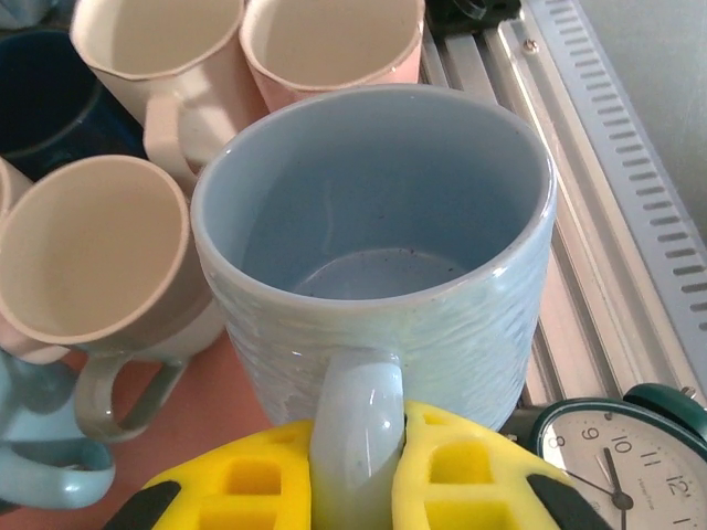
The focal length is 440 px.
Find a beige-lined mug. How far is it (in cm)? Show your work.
Pixel: (102, 278)
Edges: (42, 180), (178, 379)
Size in pixels = sqrt((178 - 42)**2 + (379 - 180)**2) = 241 px
True size ~ 10.9 cm
Distance from the camera = focal length * true size / size in pixels = 440 * 10.9 / 241 = 19.9 cm
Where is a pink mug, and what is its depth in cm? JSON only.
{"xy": [307, 49], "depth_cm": 21.2}
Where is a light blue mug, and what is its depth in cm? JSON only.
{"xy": [373, 218], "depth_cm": 16.2}
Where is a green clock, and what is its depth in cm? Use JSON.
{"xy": [632, 453], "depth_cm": 18.6}
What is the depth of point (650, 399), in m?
0.198
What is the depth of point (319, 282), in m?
0.164
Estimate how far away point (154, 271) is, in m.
0.190
